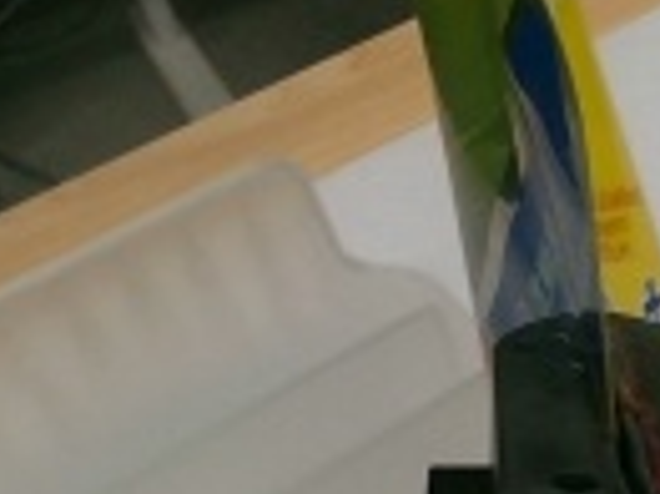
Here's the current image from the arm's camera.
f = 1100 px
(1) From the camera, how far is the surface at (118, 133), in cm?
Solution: 154.0 centimeters
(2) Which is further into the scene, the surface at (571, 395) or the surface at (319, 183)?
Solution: the surface at (319, 183)
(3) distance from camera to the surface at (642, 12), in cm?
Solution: 44.8 centimeters
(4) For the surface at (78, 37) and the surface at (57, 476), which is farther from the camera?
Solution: the surface at (78, 37)
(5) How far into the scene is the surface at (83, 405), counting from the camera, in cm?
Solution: 26.8 centimeters
